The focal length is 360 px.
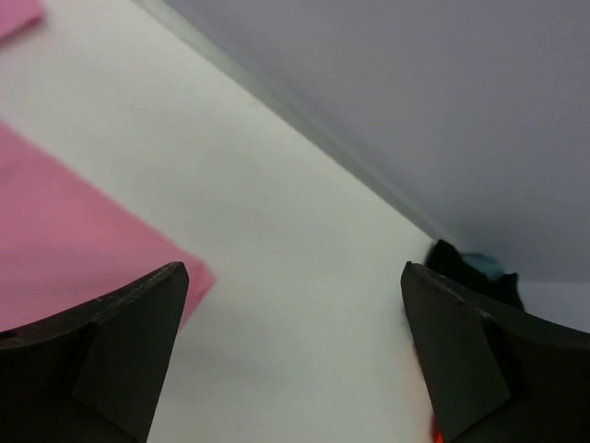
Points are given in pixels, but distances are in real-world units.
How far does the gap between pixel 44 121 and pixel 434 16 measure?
0.30 m

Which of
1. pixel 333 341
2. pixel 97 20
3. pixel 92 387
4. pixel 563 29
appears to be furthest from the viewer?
pixel 333 341

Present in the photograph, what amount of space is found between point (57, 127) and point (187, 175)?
10.5 cm

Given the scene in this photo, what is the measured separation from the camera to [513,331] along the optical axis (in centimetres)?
7.5

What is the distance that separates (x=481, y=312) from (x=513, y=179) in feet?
1.24

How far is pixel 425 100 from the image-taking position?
34.0cm

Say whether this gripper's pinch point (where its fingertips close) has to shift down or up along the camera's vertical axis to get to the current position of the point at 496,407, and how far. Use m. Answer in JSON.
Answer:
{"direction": "down", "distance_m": 0.020}

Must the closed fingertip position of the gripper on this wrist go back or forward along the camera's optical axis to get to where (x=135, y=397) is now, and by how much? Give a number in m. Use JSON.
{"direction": "back", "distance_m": 0.046}

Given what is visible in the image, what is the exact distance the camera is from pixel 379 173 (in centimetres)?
47.8

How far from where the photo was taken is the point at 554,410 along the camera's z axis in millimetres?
61

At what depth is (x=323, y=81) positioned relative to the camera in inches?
14.36

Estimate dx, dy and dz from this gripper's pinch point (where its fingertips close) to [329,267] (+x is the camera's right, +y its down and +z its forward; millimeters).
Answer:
(43, 33, 266)

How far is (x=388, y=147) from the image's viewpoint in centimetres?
42.6

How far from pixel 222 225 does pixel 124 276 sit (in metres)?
0.10

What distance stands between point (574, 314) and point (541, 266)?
8.4 centimetres

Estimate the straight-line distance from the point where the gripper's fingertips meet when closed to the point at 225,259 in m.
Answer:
0.20

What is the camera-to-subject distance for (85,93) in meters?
0.28

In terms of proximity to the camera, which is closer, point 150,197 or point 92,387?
point 92,387

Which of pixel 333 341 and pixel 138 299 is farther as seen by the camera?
pixel 333 341

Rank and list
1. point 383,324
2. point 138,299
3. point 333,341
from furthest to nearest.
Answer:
1. point 383,324
2. point 333,341
3. point 138,299

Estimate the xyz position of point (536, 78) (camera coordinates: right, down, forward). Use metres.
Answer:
(0.191, -0.110, 0.281)

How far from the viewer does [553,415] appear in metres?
0.06

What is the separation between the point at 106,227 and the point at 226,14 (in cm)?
21.7

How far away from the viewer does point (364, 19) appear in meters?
0.28

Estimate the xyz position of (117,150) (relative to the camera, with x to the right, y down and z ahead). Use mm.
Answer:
(-142, -56, 295)

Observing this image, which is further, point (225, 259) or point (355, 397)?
point (355, 397)

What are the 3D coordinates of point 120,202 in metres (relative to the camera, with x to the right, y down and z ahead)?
(-0.138, -0.014, 0.291)
